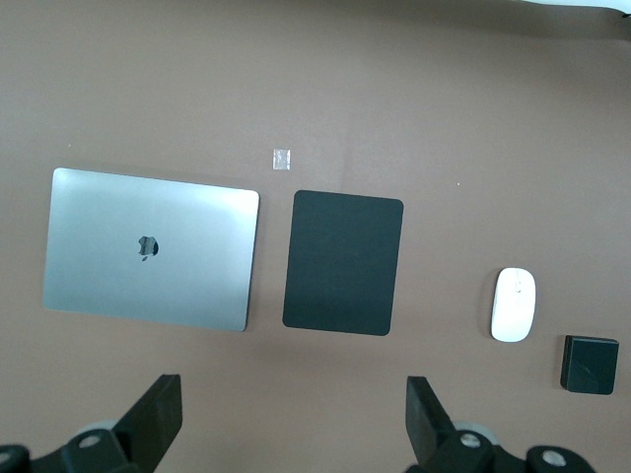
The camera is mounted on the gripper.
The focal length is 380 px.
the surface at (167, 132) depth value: 0.559 m.
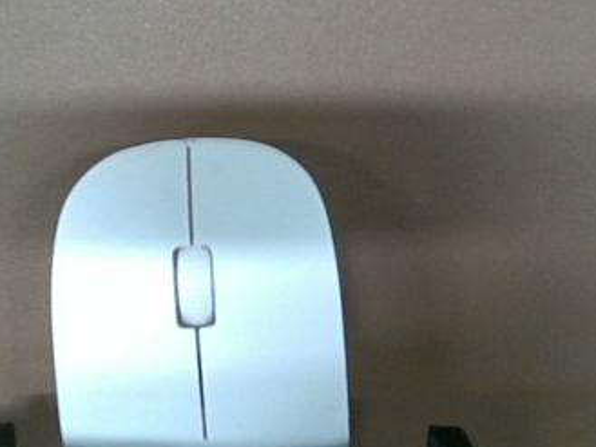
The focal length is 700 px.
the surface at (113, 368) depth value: 0.143 m.
